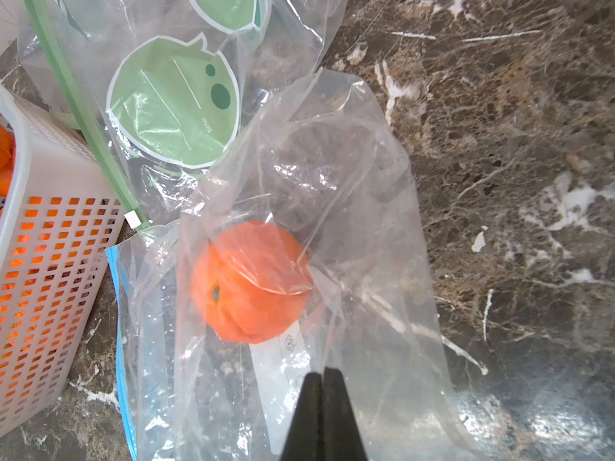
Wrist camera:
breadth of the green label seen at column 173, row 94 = 10 cm
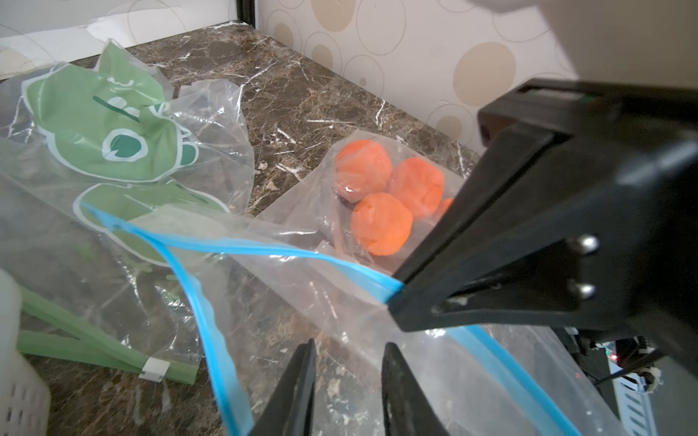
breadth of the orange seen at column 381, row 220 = 7 cm
